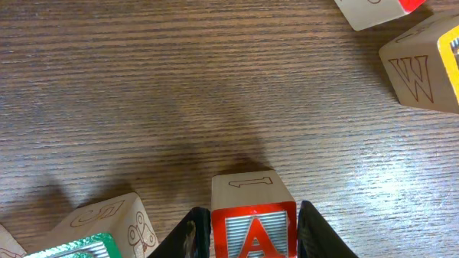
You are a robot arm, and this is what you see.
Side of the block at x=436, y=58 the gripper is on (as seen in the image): left
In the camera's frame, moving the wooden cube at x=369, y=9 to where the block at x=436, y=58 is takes 1.9 centimeters to the right, 2.1 centimeters down and 0.8 centimeters back.
